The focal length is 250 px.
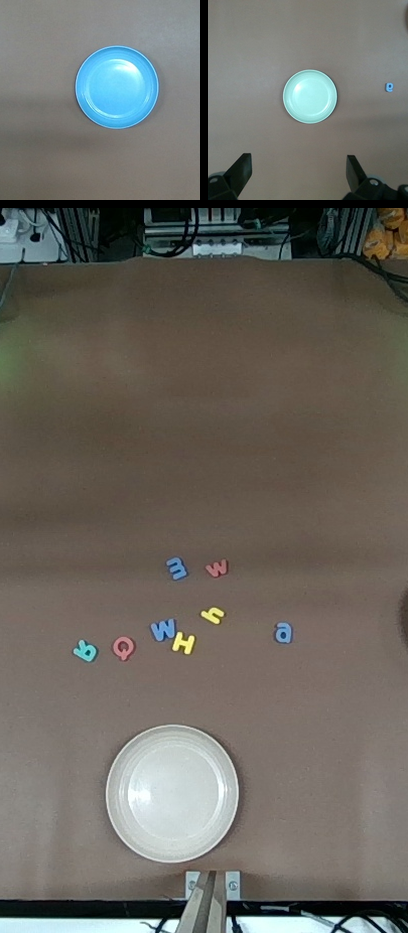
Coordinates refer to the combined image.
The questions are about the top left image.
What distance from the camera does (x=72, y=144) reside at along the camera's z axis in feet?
2.15

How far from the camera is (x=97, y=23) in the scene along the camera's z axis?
0.60m

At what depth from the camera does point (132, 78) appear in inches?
24.02

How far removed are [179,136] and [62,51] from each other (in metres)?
0.36

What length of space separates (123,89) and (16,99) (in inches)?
10.82

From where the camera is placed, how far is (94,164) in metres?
0.66

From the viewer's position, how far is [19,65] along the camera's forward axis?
63.8 cm

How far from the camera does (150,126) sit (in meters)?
0.63

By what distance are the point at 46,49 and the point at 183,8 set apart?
336 mm

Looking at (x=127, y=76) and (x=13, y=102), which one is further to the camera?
(x=13, y=102)

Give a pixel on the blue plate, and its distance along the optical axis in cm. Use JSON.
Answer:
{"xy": [117, 87], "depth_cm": 61.7}

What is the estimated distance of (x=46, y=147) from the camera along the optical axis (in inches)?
26.09

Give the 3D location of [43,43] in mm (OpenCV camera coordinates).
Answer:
(-138, -136, 624)

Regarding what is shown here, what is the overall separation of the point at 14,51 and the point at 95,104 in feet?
0.79

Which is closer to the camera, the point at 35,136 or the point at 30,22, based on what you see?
the point at 30,22

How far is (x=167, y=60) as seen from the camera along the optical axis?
60.1 cm

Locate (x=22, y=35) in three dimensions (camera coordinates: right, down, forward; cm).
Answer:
(-18.8, -15.6, 62.6)

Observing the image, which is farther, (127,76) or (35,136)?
(35,136)
